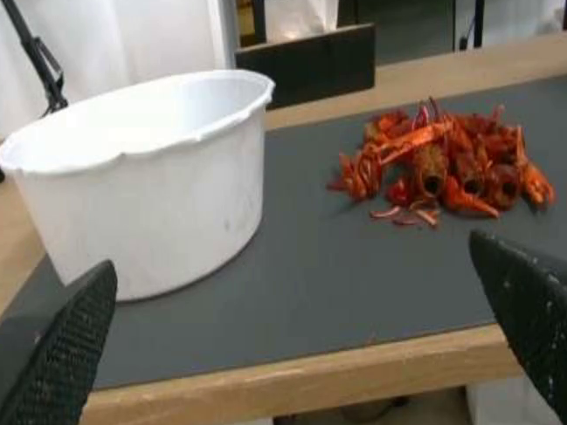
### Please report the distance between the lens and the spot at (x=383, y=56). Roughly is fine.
The depth is 297 cm.

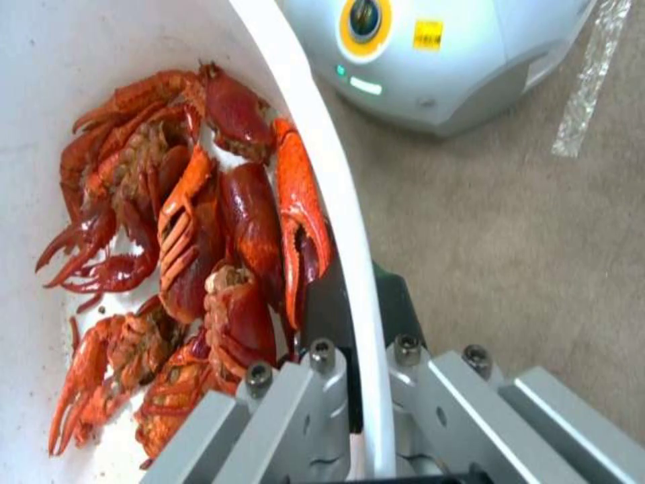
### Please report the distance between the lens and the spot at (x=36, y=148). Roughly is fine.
The depth is 18 cm.

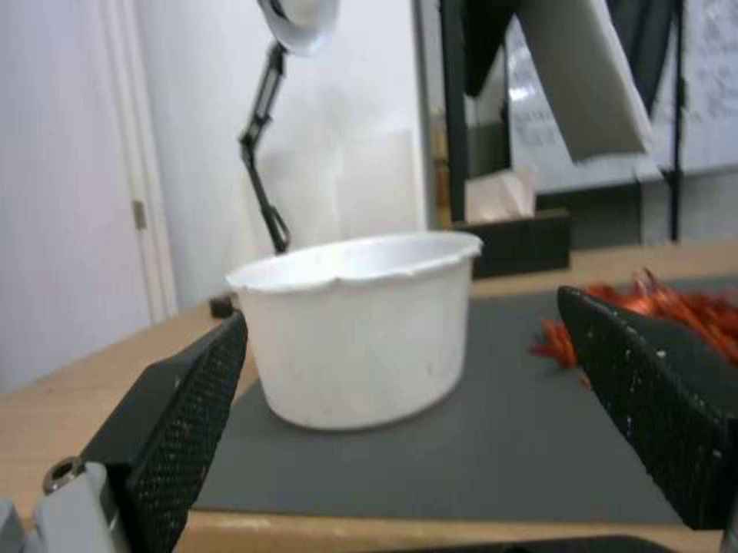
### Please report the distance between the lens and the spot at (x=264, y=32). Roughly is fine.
The depth is 82 cm.

